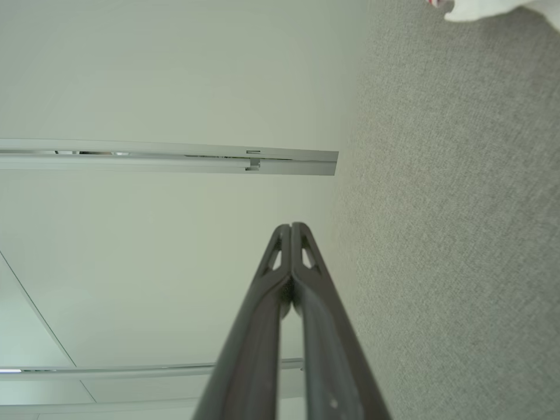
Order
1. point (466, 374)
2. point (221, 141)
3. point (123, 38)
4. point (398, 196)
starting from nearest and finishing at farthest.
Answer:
point (466, 374)
point (398, 196)
point (123, 38)
point (221, 141)

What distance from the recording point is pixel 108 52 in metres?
0.554

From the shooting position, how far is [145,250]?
80.3cm

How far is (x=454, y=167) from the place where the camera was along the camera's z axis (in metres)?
0.174

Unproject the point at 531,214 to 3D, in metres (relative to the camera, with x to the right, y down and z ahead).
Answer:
(0.115, 0.002, 0.127)

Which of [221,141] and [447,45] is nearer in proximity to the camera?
[447,45]

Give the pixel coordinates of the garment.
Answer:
(549, 14)

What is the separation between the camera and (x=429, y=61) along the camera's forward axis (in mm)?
201

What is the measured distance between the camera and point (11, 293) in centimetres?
79.3

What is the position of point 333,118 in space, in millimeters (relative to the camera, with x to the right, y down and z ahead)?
(131, -221, 693)

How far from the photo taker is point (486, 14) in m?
0.121

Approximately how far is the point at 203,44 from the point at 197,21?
1.59 inches

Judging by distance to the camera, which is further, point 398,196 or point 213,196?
point 213,196

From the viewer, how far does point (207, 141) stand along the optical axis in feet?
2.216

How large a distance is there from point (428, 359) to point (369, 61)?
29.0 cm

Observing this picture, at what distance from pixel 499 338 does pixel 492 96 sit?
0.126m

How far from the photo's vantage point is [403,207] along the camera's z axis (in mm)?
229

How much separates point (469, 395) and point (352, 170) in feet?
0.801
